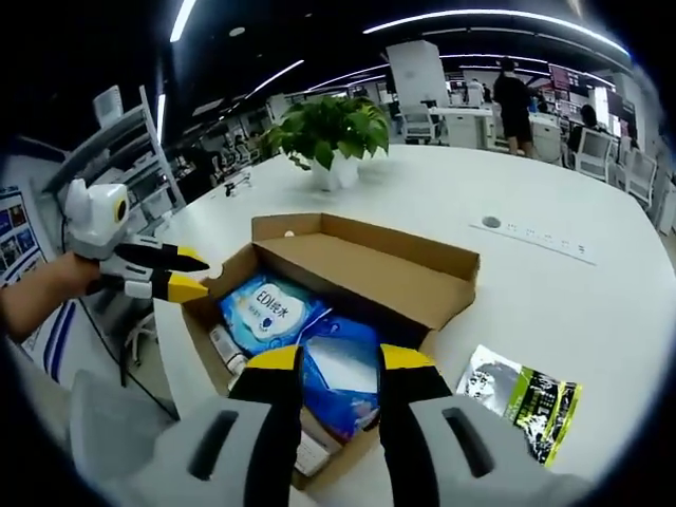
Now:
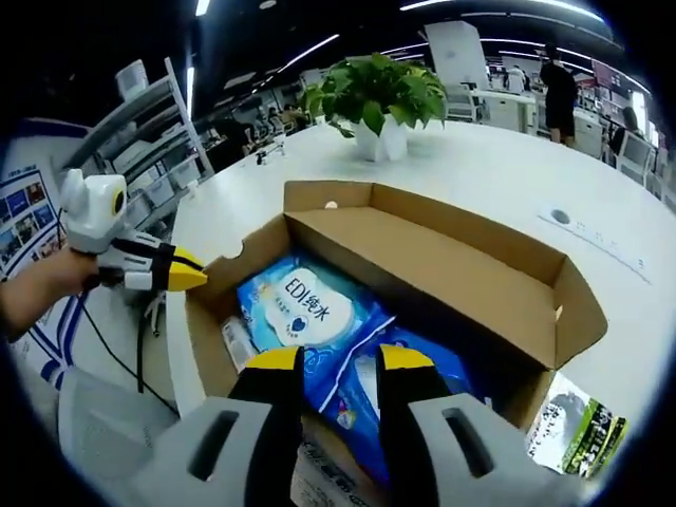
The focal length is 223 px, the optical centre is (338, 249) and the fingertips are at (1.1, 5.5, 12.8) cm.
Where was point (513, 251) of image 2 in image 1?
[434, 258]
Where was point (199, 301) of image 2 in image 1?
[191, 314]
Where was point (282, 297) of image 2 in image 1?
[254, 305]
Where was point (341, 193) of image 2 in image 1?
[297, 224]
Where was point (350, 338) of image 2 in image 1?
[301, 326]
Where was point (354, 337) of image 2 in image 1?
[303, 324]
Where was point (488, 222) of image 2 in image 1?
[414, 238]
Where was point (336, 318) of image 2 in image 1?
[293, 314]
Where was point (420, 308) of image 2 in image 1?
[354, 304]
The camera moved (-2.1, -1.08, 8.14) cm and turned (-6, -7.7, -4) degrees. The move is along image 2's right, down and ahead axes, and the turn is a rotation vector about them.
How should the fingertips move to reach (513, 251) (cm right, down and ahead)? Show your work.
In image 1: (434, 258)
Lens distortion: too large to triangulate
Depth by eye ≈ 19.0 cm
Right of the camera ≈ 19.4 cm
Down from the camera ≈ 0.2 cm
Offset = (right, down, depth) - fingertips = (19.4, 0.2, 19.0) - (1.1, 5.5, 12.8) = (18.3, -5.3, 6.2) cm
Would closing now pinch that exact spot? no
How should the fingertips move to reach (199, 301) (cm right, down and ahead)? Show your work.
In image 1: (191, 314)
Lens distortion: too large to triangulate
Depth by eye ≈ 21.5 cm
Right of the camera ≈ -16.0 cm
Down from the camera ≈ 6.0 cm
Offset = (right, down, depth) - fingertips = (-16.0, 6.0, 21.5) - (1.1, 5.5, 12.8) = (-17.1, 0.5, 8.7) cm
Would closing now pinch that exact spot? no
